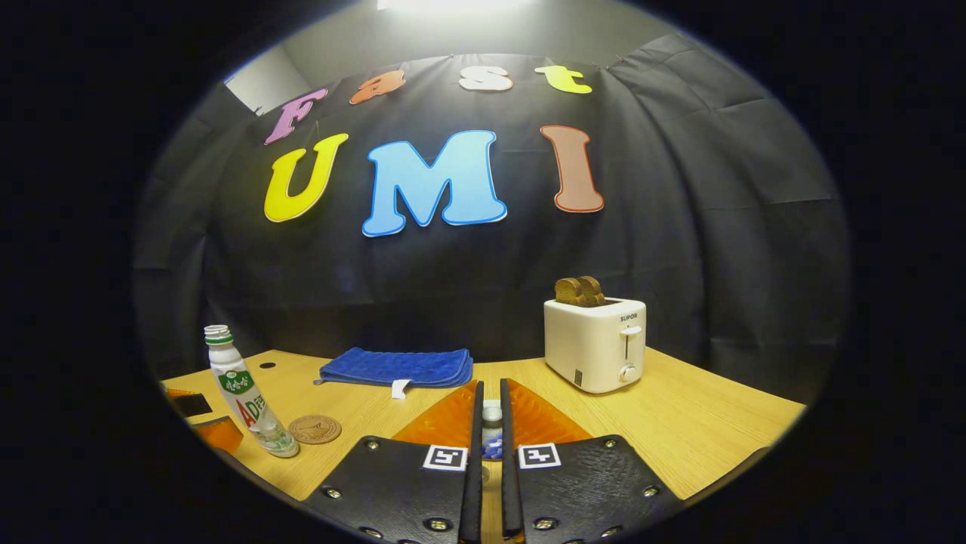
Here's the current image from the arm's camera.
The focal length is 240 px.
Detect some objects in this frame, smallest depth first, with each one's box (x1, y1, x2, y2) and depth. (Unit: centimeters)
white toaster: [544, 298, 646, 393], 29.6 cm
blue towel: [315, 348, 473, 388], 44.7 cm
blue letter: [363, 130, 506, 237], 54.8 cm
orange letter: [540, 125, 605, 212], 57.7 cm

